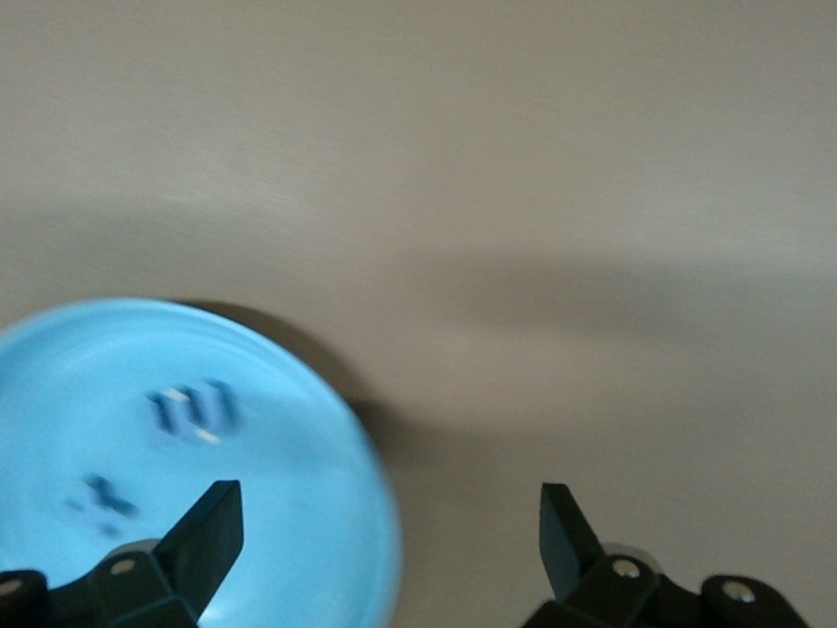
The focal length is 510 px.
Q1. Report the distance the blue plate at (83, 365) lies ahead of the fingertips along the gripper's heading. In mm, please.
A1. Around 54 millimetres to go.

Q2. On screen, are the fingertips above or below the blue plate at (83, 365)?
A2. The fingertips appear below the blue plate at (83, 365) in the shot.

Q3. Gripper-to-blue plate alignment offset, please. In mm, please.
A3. 135 millimetres to the left and 38 millimetres up, roughly.

